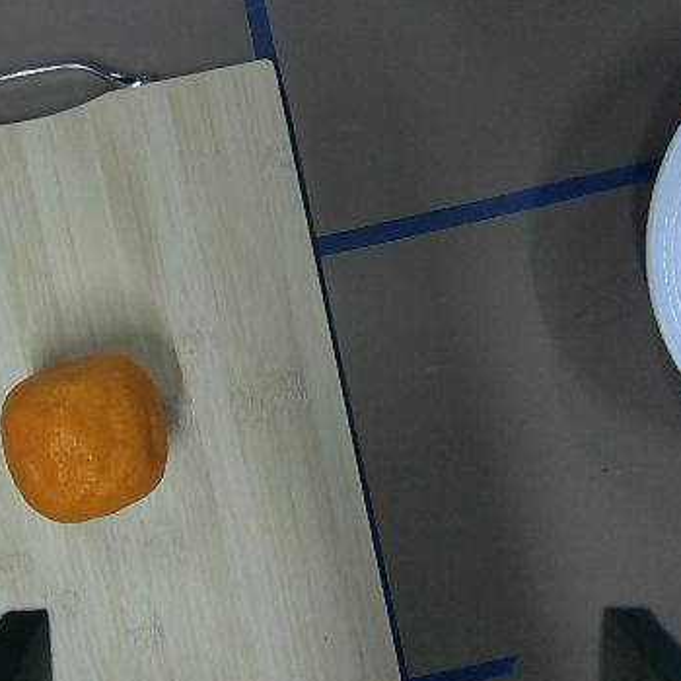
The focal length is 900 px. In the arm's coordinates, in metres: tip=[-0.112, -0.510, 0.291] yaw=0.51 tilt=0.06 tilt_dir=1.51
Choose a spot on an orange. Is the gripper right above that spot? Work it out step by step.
Orange: pixel (84, 434)
Where the gripper would land: (260, 387)
Gap right in the picture ~ -0.076 m
Gap up in the picture ~ -0.008 m
Picture right, in the arm's axes = (cos(yaw), sin(yaw)) = (cos(0.51), sin(0.51)) = (0.873, 0.488)
Picture up, in the arm's axes = (-sin(yaw), cos(yaw)) = (-0.488, 0.873)
Move = gap right * picture right + gap up * picture up = -0.076 * (0.873, 0.488) + (-0.008) * (-0.488, 0.873) = (-0.062, -0.044) m
Target = tip + move = (-0.112, -0.510) + (-0.062, -0.044) = (-0.174, -0.554) m
Distance to move = sqrt((-0.062)**2 + (-0.044)**2) = 0.076 m
Lined up (within 0.02 m)? 0.076 >= 0.02, so no
